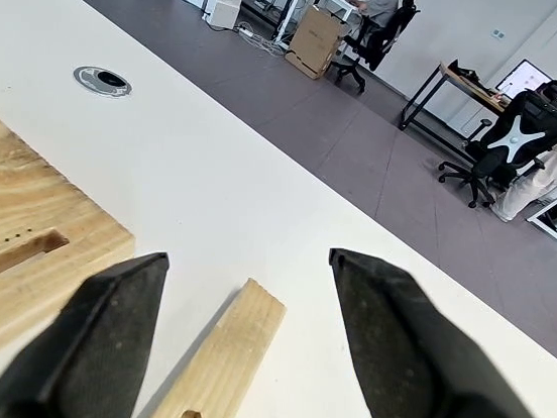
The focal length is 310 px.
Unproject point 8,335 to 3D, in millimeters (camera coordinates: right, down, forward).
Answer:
(-118, 55, 123)

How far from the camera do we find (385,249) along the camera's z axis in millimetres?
365

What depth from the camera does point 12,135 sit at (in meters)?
0.19

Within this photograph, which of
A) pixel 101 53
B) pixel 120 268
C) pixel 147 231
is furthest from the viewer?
pixel 101 53

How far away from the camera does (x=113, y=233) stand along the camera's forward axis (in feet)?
0.57

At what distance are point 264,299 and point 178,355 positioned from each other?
63mm

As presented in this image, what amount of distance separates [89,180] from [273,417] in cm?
21.5

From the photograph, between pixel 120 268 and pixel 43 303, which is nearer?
pixel 120 268

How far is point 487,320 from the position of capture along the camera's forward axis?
1.182 ft

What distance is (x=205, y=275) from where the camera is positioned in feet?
0.74

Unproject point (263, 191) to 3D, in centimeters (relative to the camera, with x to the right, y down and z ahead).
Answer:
(-1.6, -1.9, 33.2)

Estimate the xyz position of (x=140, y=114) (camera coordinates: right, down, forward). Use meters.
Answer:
(-0.147, -0.100, 0.322)

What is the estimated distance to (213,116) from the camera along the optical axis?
388mm

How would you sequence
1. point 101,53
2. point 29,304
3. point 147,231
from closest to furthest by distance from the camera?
point 29,304, point 147,231, point 101,53

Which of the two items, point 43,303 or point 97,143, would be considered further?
point 97,143

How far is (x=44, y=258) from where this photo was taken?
14.7 centimetres

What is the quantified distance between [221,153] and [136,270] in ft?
0.92

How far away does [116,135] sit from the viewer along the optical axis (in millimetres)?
283

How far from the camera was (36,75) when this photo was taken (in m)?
0.29

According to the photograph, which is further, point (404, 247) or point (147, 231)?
point (404, 247)

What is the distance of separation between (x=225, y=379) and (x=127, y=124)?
0.26 m

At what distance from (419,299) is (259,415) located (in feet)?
0.49

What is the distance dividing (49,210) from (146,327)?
13.0 centimetres
